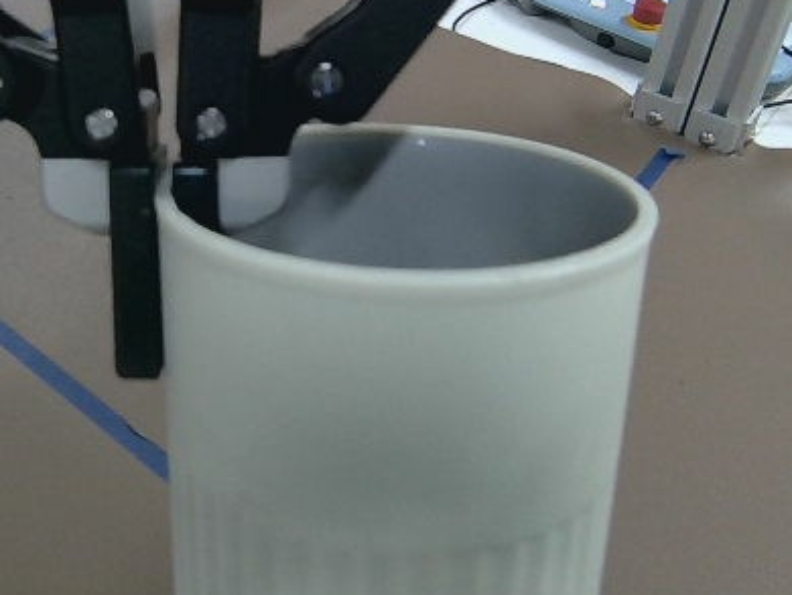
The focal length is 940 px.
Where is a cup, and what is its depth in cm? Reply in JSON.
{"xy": [397, 356], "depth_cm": 13.5}
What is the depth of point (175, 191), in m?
0.159
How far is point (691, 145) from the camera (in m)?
0.570
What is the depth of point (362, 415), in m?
0.139
